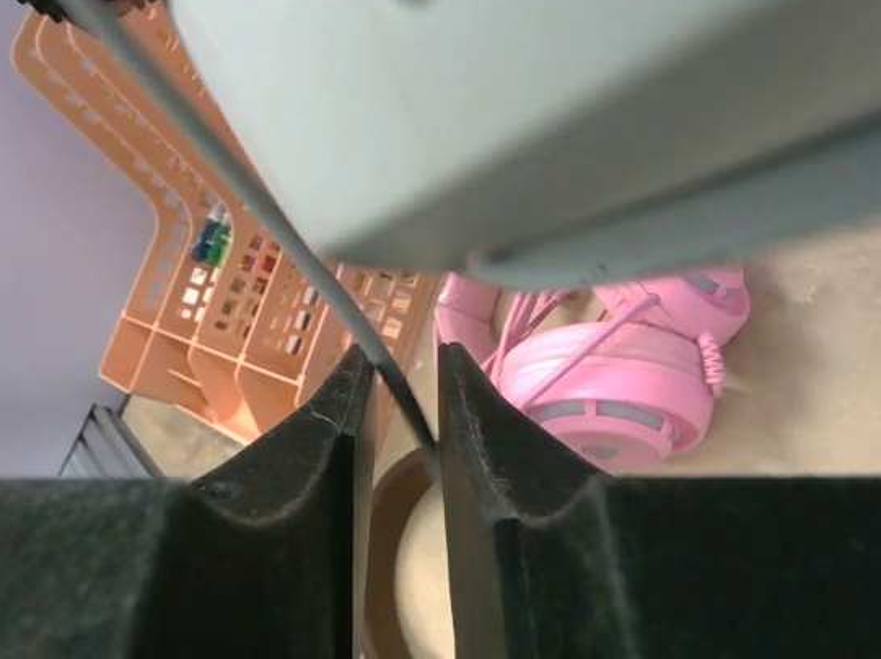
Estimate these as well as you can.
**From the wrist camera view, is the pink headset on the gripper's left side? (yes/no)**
no

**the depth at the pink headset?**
approx. 0.313 meters

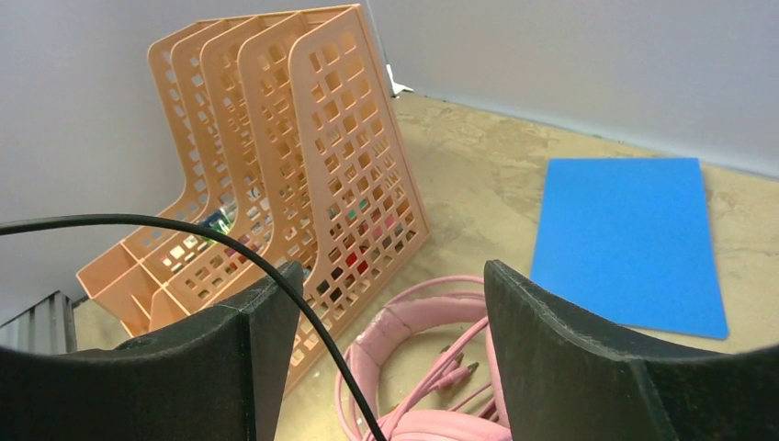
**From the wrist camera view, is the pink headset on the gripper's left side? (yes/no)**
no

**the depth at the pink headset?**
approx. 0.379 meters

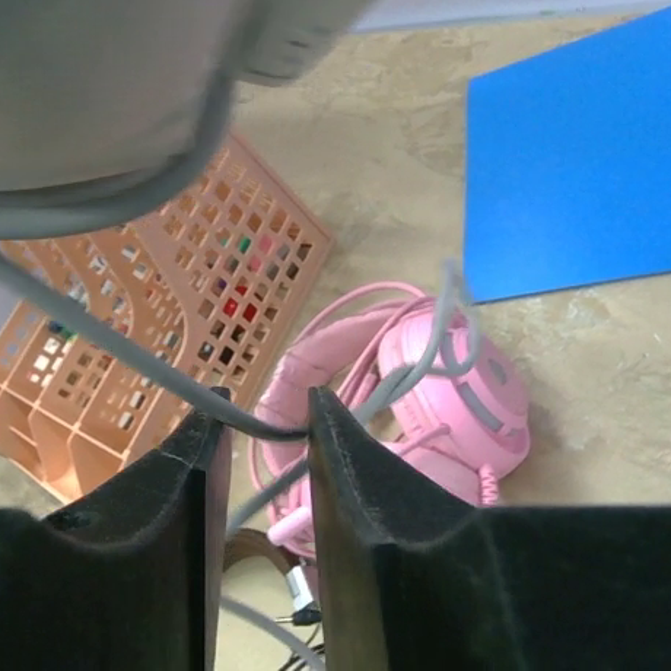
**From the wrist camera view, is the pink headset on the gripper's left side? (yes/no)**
no

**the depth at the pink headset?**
approx. 0.324 meters

